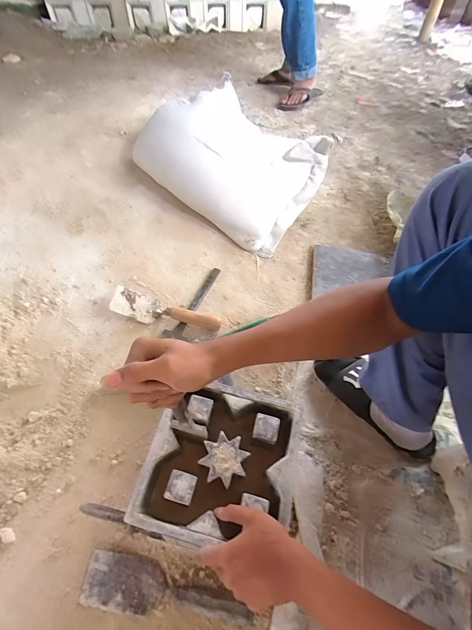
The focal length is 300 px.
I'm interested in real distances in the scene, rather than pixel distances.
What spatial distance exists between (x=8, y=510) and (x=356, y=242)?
1.05 meters

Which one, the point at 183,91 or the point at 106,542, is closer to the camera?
the point at 106,542

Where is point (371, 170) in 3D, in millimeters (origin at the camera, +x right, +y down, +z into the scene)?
(545, -577, 1191)

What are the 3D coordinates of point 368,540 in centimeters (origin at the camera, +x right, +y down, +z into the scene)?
(23.4, 39.9, 52.7)

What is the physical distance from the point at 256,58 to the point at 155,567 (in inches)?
86.26

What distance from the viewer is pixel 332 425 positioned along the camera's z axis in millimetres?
633

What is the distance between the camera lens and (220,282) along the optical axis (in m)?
0.82

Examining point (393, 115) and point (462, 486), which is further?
point (393, 115)

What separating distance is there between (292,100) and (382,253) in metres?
1.00

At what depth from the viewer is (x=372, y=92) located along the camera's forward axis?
176.0 cm

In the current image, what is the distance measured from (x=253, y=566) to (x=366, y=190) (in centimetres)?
115.9

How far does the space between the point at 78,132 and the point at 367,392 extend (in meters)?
1.40

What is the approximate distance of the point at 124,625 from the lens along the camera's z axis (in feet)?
1.52

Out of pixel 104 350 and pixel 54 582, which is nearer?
pixel 54 582

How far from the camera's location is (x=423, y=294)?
11.93 inches

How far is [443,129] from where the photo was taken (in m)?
1.53

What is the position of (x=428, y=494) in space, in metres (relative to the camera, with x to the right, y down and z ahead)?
(0.363, 0.339, 0.562)

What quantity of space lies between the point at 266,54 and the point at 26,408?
2.00m

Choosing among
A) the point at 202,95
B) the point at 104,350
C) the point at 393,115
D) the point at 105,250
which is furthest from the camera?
the point at 393,115

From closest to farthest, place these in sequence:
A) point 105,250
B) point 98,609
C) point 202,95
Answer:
1. point 98,609
2. point 105,250
3. point 202,95

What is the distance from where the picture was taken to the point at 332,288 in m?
0.82

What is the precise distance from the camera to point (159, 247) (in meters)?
0.88

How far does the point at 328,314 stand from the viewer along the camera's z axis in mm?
355
